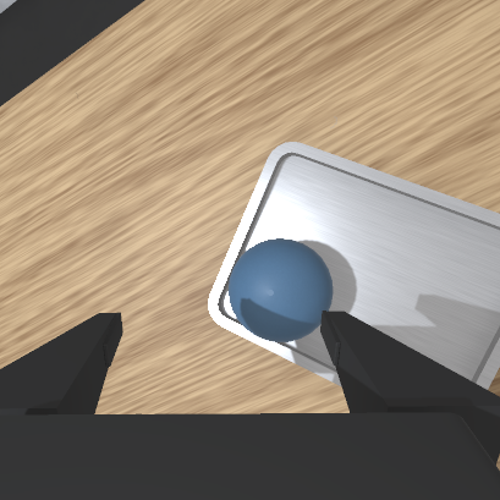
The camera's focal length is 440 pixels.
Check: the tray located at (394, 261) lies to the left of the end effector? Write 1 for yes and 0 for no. 0
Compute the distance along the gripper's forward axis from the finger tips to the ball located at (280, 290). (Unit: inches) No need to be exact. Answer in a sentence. The remaining forward travel before the fingers are even with the ball located at (280, 290) is 2 in.
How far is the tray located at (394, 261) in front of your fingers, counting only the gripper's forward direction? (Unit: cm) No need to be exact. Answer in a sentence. The fingertips would come level with the tray located at (394, 261) after a forward move of 10 cm.
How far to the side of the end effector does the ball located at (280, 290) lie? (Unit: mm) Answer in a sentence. The lateral offset of the ball located at (280, 290) from the gripper fingertips is 29 mm right.
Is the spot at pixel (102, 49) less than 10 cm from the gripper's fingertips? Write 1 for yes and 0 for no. 0
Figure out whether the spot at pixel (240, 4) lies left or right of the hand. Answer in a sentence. Measured against the claw, the spot at pixel (240, 4) lies right.
